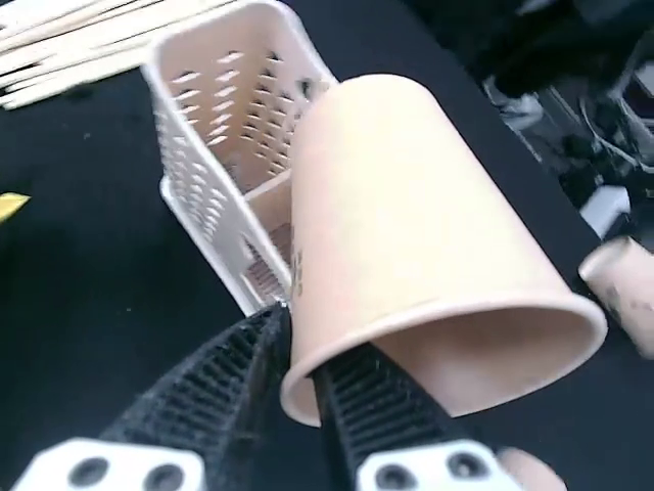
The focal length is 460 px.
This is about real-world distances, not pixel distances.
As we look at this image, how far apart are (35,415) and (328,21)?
1.260 ft

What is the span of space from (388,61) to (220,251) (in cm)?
24.6

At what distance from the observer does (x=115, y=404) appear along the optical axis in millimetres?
307

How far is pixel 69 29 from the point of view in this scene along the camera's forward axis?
0.354 meters

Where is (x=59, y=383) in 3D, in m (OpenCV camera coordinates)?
(-0.169, 0.093, 0.302)

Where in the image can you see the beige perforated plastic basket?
(204, 153)

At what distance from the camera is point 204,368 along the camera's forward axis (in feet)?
0.330

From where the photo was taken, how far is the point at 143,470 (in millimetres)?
73

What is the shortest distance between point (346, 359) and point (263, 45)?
0.674ft

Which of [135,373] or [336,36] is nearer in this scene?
[135,373]

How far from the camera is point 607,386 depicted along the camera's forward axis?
40.7 cm

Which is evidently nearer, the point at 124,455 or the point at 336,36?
the point at 124,455

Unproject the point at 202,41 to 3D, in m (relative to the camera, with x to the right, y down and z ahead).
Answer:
(-0.059, -0.099, 0.232)

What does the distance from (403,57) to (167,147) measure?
269mm

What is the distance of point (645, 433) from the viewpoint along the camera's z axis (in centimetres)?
40.8

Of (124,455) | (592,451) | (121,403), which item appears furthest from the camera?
(592,451)

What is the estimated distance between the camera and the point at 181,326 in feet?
1.077

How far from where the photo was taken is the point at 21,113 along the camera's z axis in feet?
1.093
